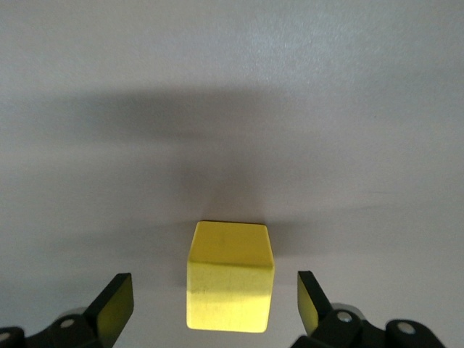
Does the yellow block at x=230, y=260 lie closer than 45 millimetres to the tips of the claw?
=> yes
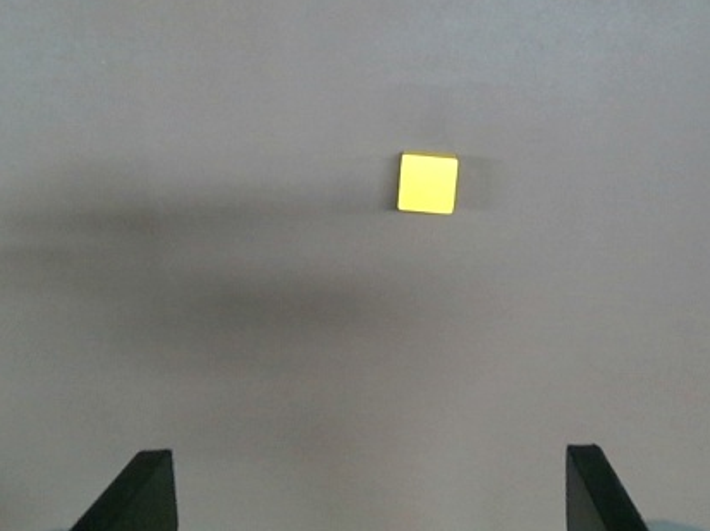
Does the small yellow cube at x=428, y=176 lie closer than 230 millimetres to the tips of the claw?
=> no
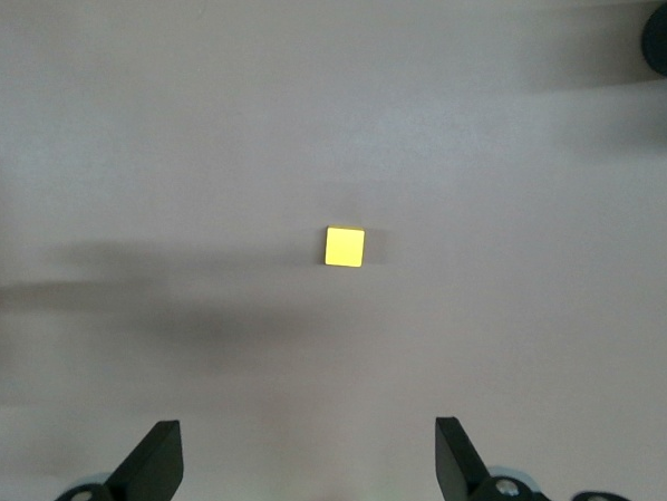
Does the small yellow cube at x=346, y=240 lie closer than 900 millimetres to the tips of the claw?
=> yes
